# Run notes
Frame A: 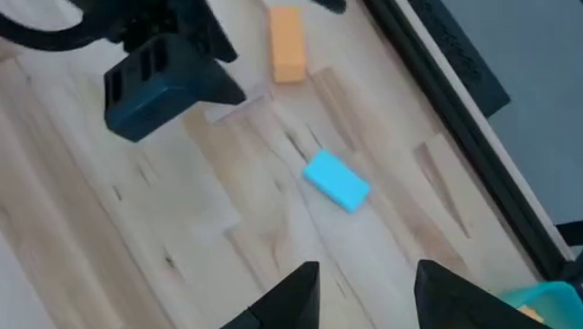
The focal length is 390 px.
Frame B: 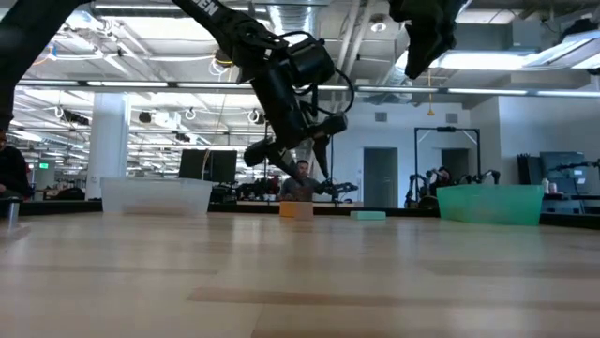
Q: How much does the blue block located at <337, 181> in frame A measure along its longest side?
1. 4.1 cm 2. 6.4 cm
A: 2
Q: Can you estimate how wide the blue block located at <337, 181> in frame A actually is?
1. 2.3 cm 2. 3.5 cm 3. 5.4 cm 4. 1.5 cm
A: 2
